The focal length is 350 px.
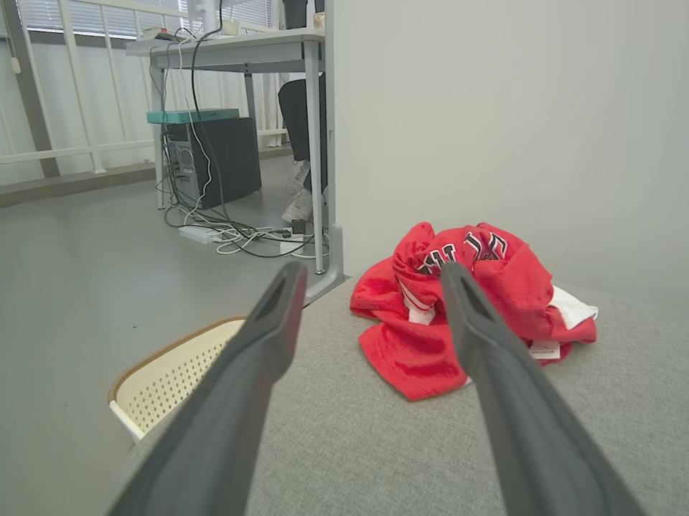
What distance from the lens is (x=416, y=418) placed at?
267 mm

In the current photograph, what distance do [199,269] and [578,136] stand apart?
129.5 centimetres

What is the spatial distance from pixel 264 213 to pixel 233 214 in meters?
0.160

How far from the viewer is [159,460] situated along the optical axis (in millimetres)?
58

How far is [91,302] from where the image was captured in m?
1.241

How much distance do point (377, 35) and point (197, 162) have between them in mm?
1334

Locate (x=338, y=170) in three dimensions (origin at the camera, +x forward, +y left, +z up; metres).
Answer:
(0.986, 0.015, 0.247)

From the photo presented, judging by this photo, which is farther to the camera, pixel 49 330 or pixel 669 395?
pixel 49 330

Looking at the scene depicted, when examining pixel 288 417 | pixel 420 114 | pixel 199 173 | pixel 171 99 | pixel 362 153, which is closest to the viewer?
pixel 288 417

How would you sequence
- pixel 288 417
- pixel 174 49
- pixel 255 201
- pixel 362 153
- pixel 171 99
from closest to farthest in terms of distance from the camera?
1. pixel 288 417
2. pixel 362 153
3. pixel 174 49
4. pixel 255 201
5. pixel 171 99

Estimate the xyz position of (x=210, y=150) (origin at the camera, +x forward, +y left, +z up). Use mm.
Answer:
(1881, 689, 562)

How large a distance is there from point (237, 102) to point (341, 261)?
2.067 metres

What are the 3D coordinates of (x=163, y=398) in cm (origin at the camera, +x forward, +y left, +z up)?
(70.2, 33.9, -26.7)

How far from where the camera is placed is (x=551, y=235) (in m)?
0.698

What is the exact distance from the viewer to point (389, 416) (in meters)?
0.271

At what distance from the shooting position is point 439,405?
0.274 m

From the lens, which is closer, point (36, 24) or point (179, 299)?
point (179, 299)

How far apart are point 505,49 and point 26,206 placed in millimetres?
2815

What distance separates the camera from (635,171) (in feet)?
1.876

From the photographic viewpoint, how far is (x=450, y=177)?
0.793 m

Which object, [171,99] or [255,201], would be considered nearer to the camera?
[255,201]

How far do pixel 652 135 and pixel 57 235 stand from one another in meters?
2.329

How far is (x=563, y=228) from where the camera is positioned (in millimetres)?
679
